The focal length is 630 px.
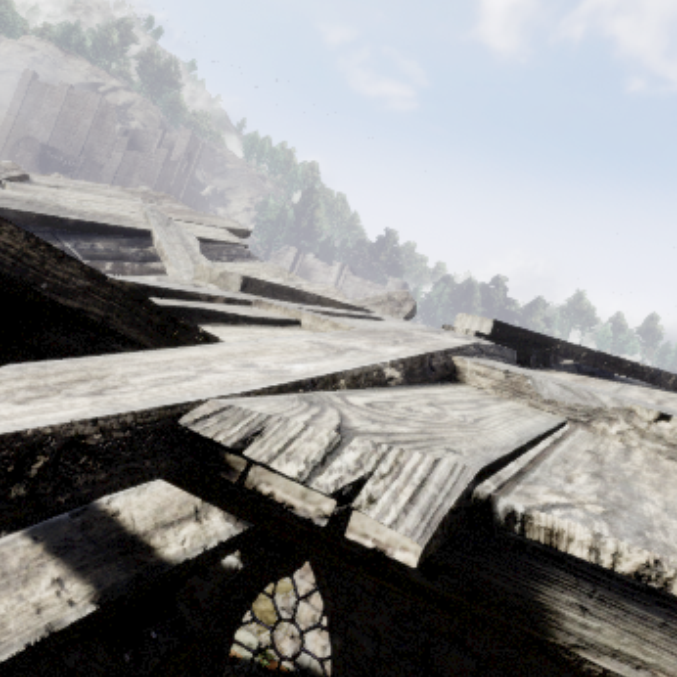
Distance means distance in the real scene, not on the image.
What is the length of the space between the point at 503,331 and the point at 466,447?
11.8 ft

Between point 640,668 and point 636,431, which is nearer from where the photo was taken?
point 640,668

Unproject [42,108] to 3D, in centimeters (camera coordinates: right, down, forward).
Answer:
(-3548, -2760, 7130)

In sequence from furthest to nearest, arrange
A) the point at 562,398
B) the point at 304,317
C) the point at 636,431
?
the point at 304,317 > the point at 562,398 > the point at 636,431

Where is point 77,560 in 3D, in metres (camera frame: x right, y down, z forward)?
(-1.24, 1.02, 3.21)

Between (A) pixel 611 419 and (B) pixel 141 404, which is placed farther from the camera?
(A) pixel 611 419

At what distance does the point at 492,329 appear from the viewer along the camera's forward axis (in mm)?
4998

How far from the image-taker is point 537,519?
4.62 feet

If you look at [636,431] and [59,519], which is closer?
[636,431]

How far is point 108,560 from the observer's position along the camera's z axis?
328 cm

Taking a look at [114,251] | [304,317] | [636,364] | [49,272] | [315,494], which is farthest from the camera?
[114,251]

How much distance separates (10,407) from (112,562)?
7.61 ft

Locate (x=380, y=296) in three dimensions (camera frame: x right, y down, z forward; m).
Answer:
(0.56, -0.61, 8.36)

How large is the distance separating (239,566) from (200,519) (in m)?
5.25

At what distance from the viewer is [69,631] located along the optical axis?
2.96 metres

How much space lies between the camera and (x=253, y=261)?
28.3 ft

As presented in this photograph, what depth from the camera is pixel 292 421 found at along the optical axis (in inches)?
57.3

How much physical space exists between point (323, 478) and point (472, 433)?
0.63 meters

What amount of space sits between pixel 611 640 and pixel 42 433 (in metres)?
1.19

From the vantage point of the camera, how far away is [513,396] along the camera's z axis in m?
2.85

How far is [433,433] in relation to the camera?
169 centimetres

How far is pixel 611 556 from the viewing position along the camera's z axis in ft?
4.41

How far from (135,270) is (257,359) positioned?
4.93 m
